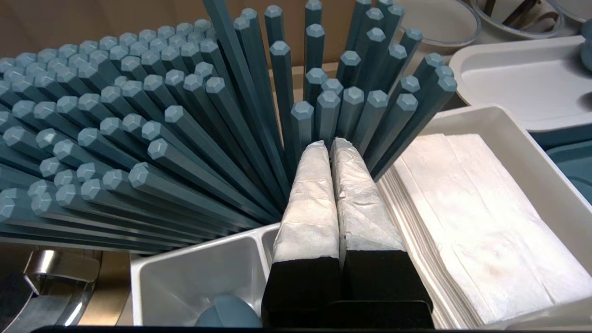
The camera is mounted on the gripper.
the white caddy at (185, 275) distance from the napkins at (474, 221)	18.2 cm.
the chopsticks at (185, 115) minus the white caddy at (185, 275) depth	-7.9 cm.
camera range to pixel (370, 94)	10.5 cm.
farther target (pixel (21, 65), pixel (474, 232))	Pixel (474, 232).
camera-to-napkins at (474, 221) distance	19.6 cm.
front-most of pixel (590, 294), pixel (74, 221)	Pixel (74, 221).
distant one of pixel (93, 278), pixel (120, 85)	Pixel (93, 278).
